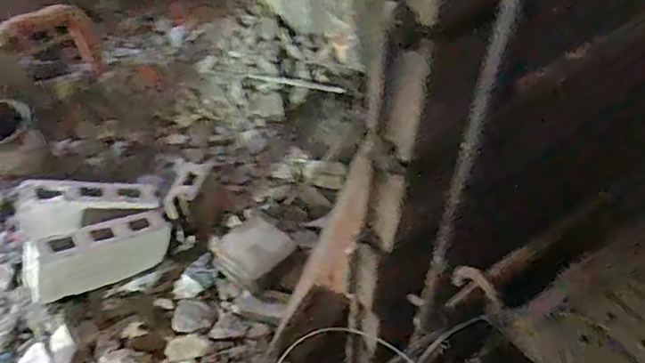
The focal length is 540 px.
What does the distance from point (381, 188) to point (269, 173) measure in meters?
1.26

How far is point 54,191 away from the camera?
5.581ft

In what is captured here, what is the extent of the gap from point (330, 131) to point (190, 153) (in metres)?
0.55

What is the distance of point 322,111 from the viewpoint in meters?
2.39

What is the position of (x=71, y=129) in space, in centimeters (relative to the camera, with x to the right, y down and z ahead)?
(-93.4, -19.4, 201.1)

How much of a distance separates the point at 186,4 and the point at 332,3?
69.3 centimetres

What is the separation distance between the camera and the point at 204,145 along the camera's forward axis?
2109 mm

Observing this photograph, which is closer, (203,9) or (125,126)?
(125,126)

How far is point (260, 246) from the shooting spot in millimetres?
1762

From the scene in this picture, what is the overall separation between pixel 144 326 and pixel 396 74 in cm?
126.9

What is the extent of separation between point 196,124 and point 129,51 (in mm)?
458

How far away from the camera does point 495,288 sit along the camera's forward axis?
0.74m

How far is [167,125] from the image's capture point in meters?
2.14

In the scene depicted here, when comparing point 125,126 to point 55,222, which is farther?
point 125,126

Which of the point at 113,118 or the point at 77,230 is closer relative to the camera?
the point at 77,230

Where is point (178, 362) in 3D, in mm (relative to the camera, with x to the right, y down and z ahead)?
(-427, 538, 1602)

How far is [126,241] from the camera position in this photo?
1712mm

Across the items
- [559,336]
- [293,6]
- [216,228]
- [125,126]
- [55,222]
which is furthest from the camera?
[293,6]

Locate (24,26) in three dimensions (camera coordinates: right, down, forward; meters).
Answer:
(-1.093, -0.570, 1.981)

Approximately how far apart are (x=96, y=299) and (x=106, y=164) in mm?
538

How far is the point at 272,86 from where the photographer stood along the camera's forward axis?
235.4cm

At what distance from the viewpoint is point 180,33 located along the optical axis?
7.878 ft

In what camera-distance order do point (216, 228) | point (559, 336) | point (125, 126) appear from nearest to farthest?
1. point (559, 336)
2. point (216, 228)
3. point (125, 126)
